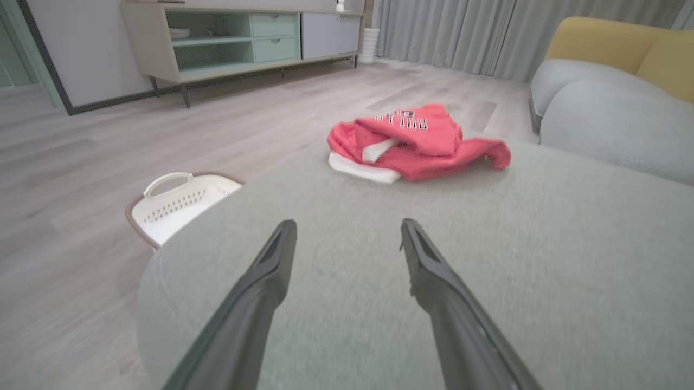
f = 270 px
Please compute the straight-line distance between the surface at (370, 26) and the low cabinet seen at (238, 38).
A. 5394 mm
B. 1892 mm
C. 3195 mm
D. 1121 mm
B
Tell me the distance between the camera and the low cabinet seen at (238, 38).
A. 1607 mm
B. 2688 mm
A
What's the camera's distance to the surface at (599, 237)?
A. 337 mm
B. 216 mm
B
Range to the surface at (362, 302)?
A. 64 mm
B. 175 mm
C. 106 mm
B
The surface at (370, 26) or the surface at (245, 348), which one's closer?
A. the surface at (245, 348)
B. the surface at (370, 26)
A
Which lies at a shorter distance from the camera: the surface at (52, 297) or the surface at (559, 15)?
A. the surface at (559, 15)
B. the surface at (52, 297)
B
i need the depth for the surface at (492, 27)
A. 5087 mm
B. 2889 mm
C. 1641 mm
B
